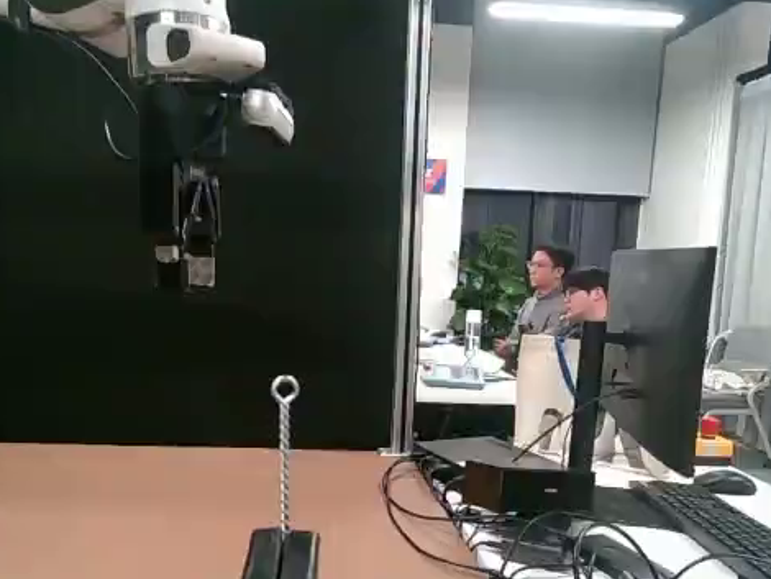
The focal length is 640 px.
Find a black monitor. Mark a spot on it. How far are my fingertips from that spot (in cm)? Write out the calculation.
Where the fingertips would meet: at (288, 561), depth ~ 15.6 cm
Black monitor: at (658, 286), depth ~ 101.2 cm
Ahead = object depth - fingertip depth = 101.2 - 15.6 = 85.6 cm
Right of the fingertips ~ 54.5 cm
Down from the fingertips ~ -13.9 cm
Straight-line distance = sqrt(ahead**2 + right**2 + down**2) = sqrt(85.6**2 + 54.5**2 + (-13.9)**2) = 102.4 cm
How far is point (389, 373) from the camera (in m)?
1.355
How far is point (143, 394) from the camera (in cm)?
134.3
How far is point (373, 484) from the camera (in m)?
1.183
